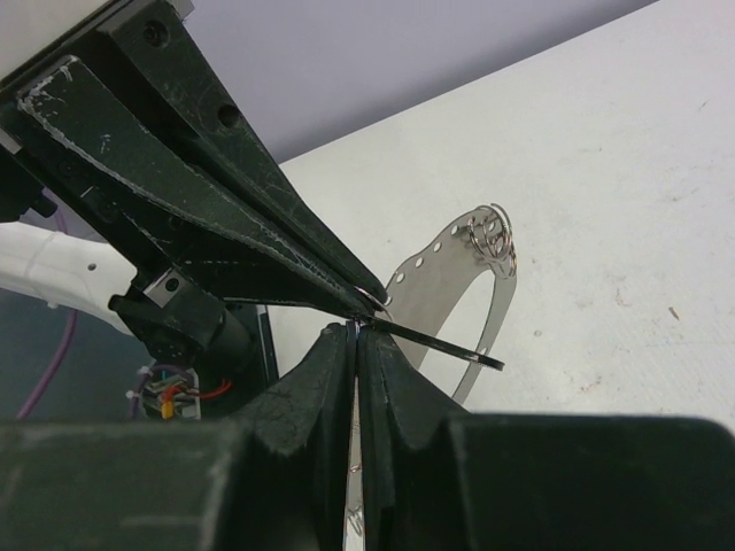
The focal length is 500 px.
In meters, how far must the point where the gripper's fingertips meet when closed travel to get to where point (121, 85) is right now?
0.11

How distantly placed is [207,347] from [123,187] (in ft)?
0.85

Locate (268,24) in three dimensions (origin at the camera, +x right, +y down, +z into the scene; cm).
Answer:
(-11.1, -27.9, 55.1)

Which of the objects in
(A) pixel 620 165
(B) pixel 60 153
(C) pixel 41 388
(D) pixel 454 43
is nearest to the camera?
(B) pixel 60 153

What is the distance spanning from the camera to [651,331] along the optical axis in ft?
1.34

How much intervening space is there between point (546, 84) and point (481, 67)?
0.323 ft

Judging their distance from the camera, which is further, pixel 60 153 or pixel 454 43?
pixel 454 43

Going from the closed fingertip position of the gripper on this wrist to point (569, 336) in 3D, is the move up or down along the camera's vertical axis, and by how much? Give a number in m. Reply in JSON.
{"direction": "down", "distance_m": 0.035}

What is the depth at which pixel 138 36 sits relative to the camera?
14.9cm

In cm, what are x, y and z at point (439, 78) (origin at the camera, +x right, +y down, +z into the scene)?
(9.6, -26.4, 66.6)

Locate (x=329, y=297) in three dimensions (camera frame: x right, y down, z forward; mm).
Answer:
(-13, 8, 169)

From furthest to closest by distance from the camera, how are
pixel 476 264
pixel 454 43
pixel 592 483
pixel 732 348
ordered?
1. pixel 454 43
2. pixel 732 348
3. pixel 476 264
4. pixel 592 483

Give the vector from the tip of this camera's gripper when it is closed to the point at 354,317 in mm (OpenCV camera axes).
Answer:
(-1, -4, 21)

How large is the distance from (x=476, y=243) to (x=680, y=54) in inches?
21.64

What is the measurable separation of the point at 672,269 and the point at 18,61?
47.2cm

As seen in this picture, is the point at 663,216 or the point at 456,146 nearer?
the point at 663,216

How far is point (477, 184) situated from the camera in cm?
55.3

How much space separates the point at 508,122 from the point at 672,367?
33.5 centimetres

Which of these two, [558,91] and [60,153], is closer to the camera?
[60,153]

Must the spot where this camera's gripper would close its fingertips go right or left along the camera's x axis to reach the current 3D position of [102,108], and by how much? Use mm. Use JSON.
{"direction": "left", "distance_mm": 75}

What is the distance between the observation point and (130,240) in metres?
0.19

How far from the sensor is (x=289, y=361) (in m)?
0.50

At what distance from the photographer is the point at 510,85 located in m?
0.63

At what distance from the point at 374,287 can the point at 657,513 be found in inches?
5.52

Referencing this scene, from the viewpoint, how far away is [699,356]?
387 millimetres

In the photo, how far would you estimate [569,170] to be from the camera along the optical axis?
1.729 ft

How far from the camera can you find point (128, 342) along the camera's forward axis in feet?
1.86
